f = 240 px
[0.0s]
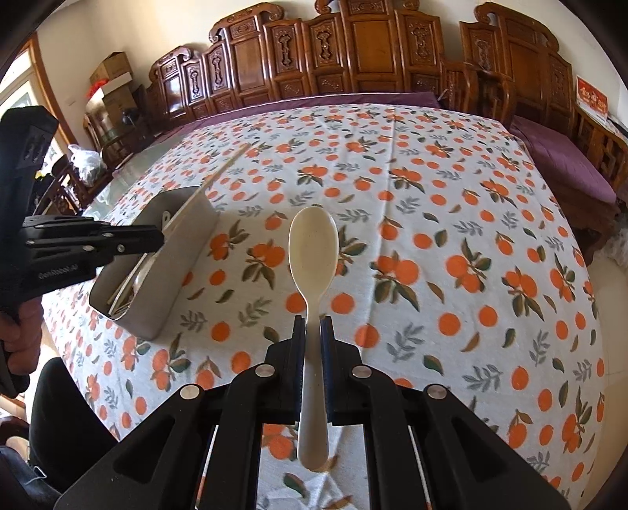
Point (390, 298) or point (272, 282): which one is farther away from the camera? I'd go with point (272, 282).
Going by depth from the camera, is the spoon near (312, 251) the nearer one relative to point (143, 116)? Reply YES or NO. YES
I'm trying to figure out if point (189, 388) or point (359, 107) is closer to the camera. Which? Going with point (189, 388).
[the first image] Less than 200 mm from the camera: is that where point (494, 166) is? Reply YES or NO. NO
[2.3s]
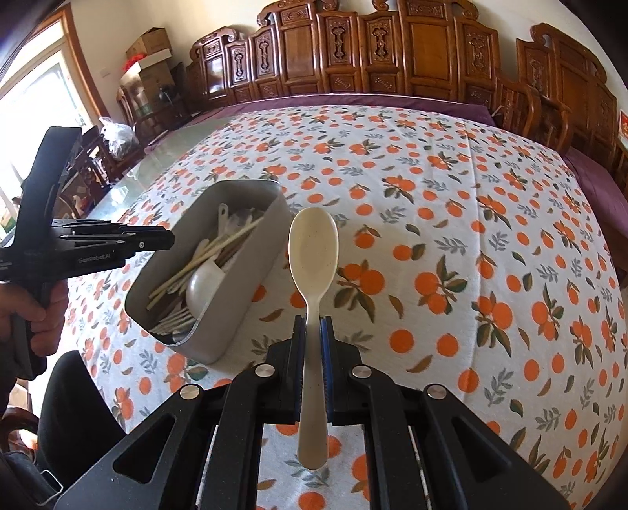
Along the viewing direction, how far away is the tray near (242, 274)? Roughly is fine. Somewhere near 217 mm.
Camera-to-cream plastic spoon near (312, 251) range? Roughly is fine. Close to 151 mm.
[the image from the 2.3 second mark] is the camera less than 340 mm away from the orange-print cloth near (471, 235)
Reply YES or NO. YES
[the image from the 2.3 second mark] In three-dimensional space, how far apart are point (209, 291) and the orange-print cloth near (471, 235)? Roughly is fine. Best guess: 293 mm.
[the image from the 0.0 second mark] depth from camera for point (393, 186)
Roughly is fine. Its depth is about 296 mm.
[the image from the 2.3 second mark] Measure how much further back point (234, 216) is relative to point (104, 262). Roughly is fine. Approximately 208 mm.
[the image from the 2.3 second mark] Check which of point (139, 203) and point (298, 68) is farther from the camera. Point (298, 68) is the more distant one.
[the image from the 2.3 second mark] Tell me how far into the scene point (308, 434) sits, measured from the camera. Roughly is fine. Around 89 mm.
